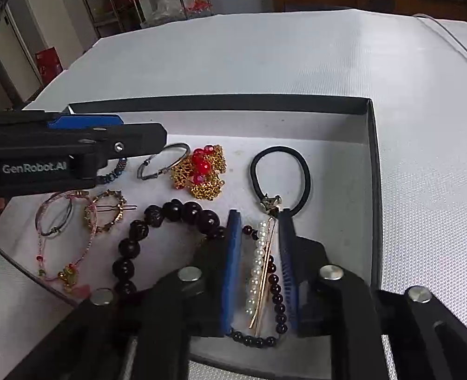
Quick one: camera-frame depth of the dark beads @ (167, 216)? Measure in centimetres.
18.5 cm
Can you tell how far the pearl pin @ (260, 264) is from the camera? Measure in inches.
6.0 in
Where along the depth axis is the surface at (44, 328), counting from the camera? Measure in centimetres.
15.7 cm
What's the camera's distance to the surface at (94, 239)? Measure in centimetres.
19.6 cm
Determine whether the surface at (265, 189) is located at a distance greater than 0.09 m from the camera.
Yep
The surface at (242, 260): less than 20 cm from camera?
Yep
